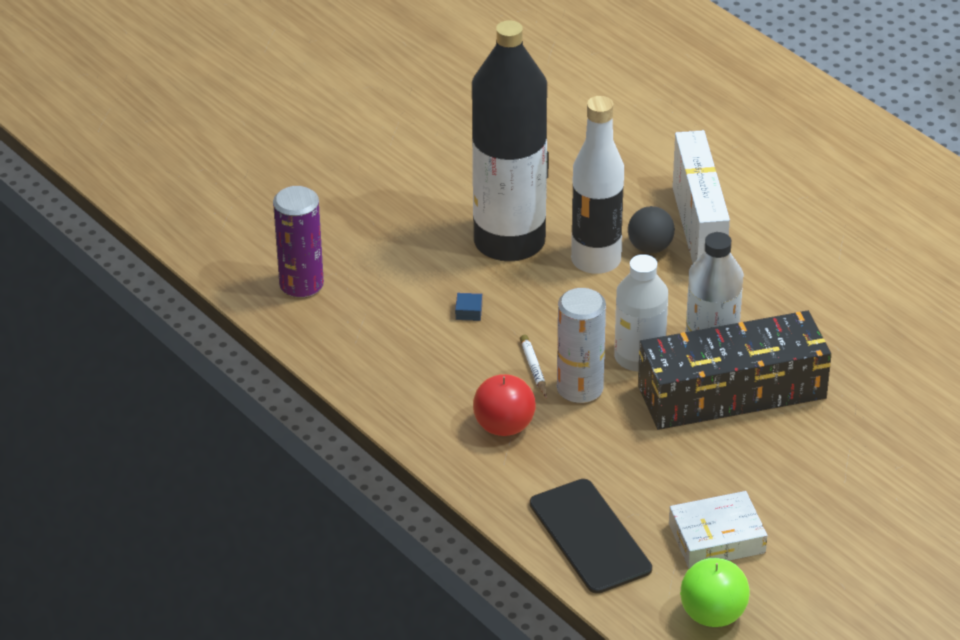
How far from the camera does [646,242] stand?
3.22m

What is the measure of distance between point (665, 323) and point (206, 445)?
2.089ft

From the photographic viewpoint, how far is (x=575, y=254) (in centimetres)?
322.4

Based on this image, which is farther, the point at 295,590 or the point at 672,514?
the point at 672,514

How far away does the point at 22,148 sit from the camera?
135.08 inches

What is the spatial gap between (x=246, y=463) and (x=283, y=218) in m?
0.56

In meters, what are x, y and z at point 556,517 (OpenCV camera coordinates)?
(0.083, 0.213, 2.911)

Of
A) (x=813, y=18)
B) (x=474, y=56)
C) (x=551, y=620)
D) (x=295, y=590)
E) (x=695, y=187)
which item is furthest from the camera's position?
(x=813, y=18)

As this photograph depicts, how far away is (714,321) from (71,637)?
875 millimetres

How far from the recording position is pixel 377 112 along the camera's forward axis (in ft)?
11.38

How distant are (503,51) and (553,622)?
1.13 meters

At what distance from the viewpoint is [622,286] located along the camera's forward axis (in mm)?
3045

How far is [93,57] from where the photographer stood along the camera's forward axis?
140.25 inches

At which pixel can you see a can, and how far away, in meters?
(581, 345), 2.993 meters

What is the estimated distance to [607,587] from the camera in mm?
2836

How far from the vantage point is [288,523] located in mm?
2599

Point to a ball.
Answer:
(651, 229)

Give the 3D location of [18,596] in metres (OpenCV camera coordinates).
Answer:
(-0.573, 0.344, 3.352)

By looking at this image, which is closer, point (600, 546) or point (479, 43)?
point (600, 546)
